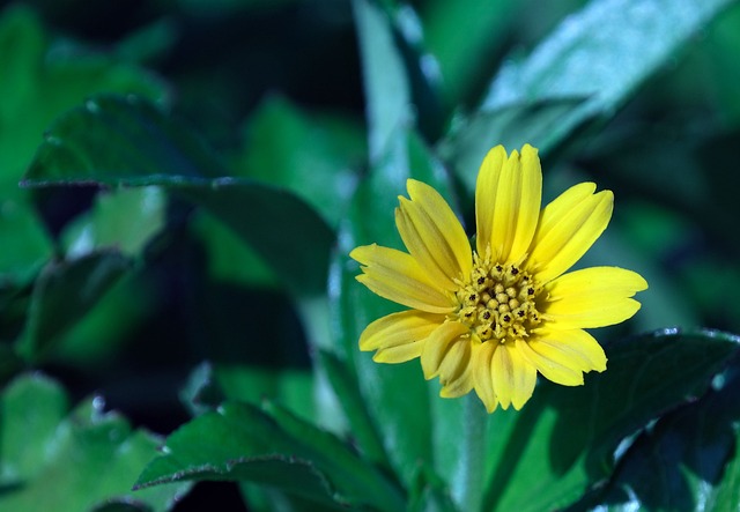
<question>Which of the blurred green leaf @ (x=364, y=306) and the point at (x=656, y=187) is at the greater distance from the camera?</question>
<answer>the point at (x=656, y=187)</answer>
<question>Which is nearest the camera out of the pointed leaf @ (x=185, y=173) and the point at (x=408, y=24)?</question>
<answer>the pointed leaf @ (x=185, y=173)</answer>
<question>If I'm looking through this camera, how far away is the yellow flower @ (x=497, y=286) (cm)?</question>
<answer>roughly 12.9 cm</answer>
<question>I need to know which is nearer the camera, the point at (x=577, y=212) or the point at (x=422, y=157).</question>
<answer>the point at (x=577, y=212)</answer>
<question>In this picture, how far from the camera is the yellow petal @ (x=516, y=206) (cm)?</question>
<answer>roughly 12.6 cm</answer>
